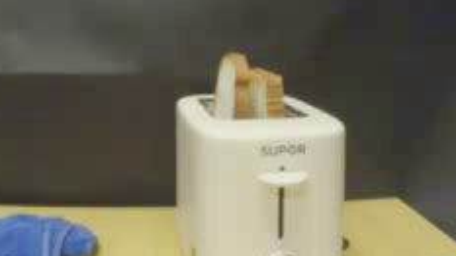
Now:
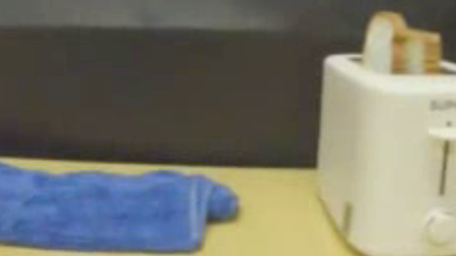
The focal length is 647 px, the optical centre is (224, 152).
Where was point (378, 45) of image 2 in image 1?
[225, 88]
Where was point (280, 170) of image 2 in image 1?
[143, 209]
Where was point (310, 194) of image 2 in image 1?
[170, 233]
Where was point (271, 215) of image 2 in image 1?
out of view
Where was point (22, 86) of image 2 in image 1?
out of view
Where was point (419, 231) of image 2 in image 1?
out of view
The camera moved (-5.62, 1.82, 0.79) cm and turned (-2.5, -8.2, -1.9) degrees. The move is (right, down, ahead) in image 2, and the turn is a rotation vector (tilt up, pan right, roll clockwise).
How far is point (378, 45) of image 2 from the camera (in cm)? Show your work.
Same point in image 1: (225, 88)
Lens distortion: too large to triangulate
Estimated depth ≈ 59.9 cm
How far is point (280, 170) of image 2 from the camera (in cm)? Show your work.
Same point in image 1: (143, 209)
Lens distortion: too large to triangulate
Estimated depth ≈ 80.4 cm
